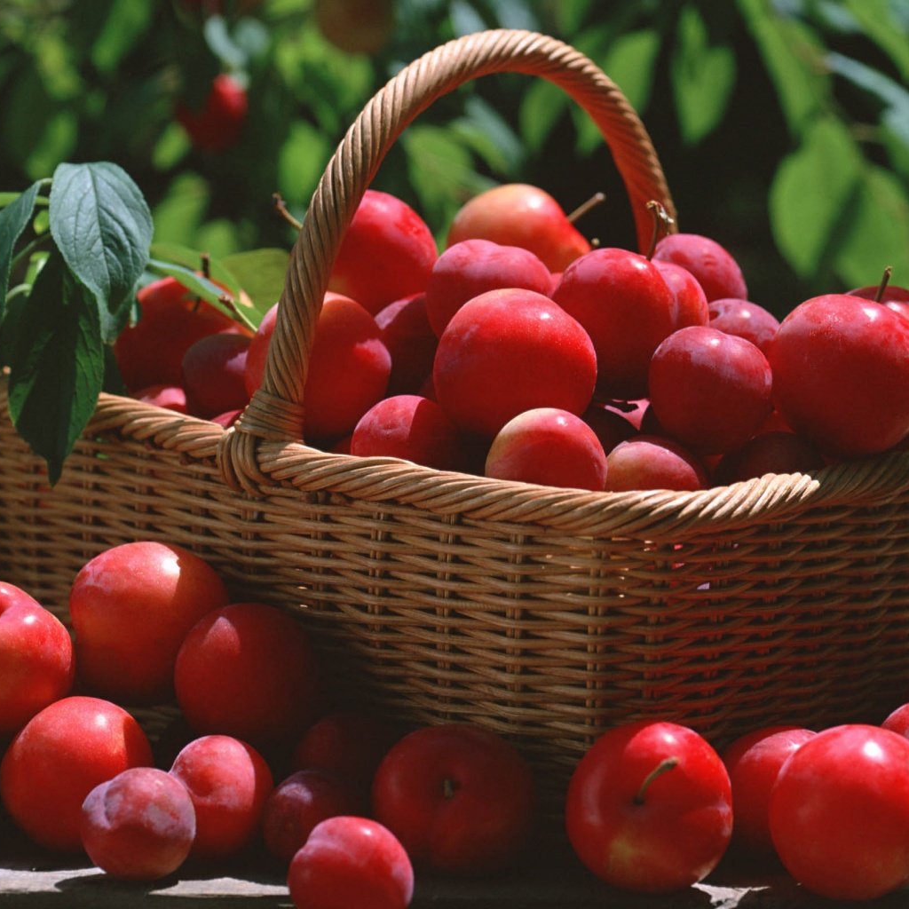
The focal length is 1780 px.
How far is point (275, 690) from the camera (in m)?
0.550
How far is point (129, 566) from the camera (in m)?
0.571
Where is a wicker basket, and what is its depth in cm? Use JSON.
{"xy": [506, 548], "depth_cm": 52.5}
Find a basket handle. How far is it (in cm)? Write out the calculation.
Position in the image: (359, 173)
Endpoints: (220, 449), (574, 50)
Size in the image = √((574 − 220)² + (449 − 50)²) = 533 px
True size ≈ 17.5 cm
Depth = focal length × true size ÷ size in the image = 1780 × 17.5 ÷ 533 = 58.4 cm
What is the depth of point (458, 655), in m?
0.543
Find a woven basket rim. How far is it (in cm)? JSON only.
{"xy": [570, 502], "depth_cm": 51.1}
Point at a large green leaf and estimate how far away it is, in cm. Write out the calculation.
Position in the image: (56, 365)
Endpoints: (50, 481), (63, 260)
Size in the image = √((63 − 50)² + (481 − 260)²) = 221 px
True size ≈ 7.4 cm
Depth = focal length × true size ÷ size in the image = 1780 × 7.4 ÷ 221 = 59.6 cm
